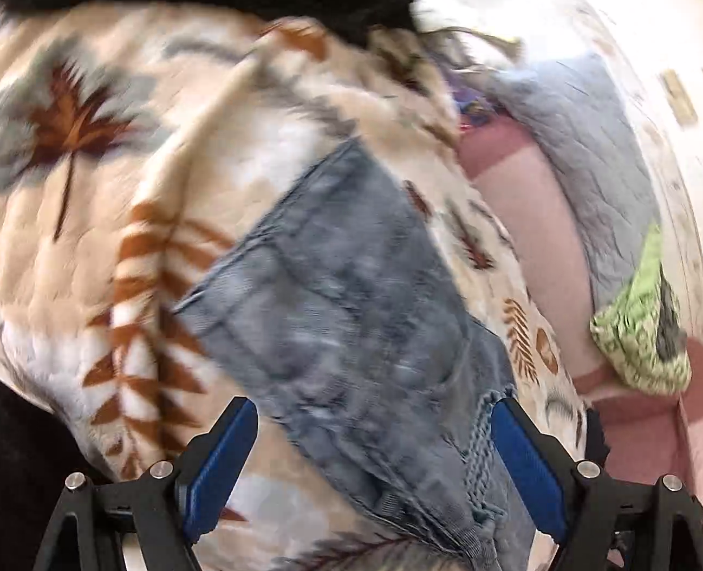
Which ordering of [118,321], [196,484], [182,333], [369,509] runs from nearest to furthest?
1. [196,484]
2. [118,321]
3. [182,333]
4. [369,509]

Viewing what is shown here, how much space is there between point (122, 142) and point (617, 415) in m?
1.22

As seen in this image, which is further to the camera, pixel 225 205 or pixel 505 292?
pixel 505 292

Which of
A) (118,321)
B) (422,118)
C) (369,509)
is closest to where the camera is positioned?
(118,321)

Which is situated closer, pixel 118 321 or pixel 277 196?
pixel 118 321

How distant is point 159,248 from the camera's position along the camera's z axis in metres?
0.12

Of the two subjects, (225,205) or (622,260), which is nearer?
(225,205)

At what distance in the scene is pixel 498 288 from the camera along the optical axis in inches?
18.56

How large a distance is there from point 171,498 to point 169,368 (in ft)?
0.24

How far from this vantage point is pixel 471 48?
53.2 centimetres

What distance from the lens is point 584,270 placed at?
64.6 centimetres

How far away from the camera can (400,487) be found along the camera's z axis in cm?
15.9

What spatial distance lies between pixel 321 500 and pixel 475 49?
0.77 metres

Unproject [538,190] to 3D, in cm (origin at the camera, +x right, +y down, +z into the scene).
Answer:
(40.5, -21.6, 62.4)

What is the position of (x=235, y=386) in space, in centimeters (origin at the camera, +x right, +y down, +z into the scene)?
(-5.3, 4.5, 13.9)

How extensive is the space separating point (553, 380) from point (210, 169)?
0.68 m

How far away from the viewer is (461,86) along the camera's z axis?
59.2 centimetres

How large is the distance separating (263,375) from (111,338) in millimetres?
70

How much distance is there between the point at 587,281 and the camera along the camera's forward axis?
0.65 metres

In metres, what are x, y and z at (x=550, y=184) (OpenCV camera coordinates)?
(0.435, -0.234, 0.616)

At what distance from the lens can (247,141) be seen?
193mm

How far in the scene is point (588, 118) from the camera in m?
0.53

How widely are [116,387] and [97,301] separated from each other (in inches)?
1.40
